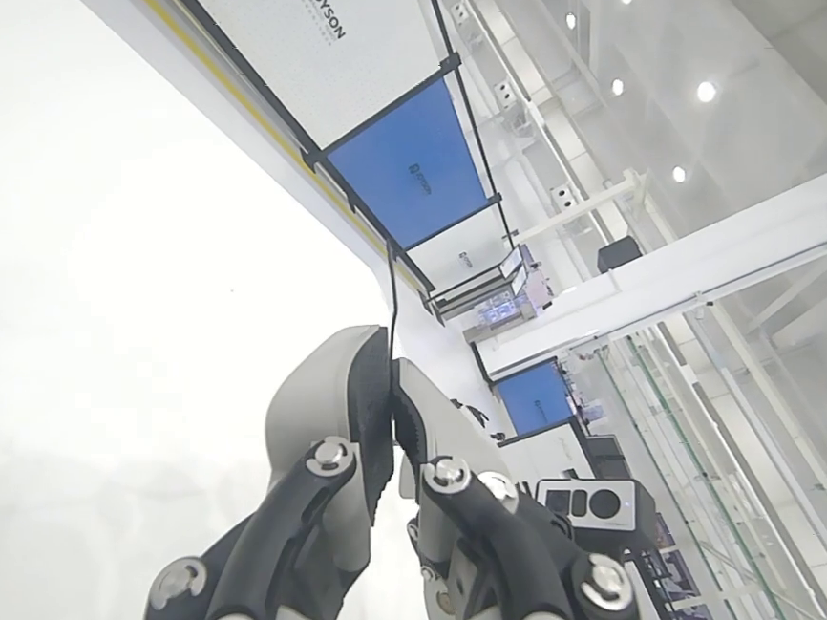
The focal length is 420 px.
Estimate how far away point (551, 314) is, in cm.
334.8
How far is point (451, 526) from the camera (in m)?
0.085
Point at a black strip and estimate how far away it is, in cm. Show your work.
Pixel: (449, 63)
Edge pixels: (330, 154), (458, 57)
Apparent size = √((458 − 330)² + (154 − 57)²) = 161 px
True size ≈ 69.0 cm
Distance from the camera = focal length × true size / apparent size = 420 × 69.0 / 161 = 180.0 cm
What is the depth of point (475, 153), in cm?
227.1
